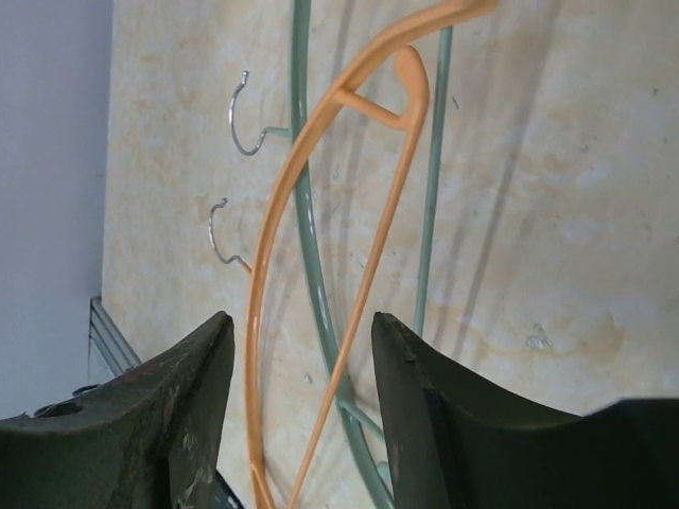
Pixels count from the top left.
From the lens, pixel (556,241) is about 19.7 cm away.
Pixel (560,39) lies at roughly 19.1 cm from the camera.
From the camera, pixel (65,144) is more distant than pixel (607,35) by 48.0 cm.
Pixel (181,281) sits 48.2 cm from the camera.
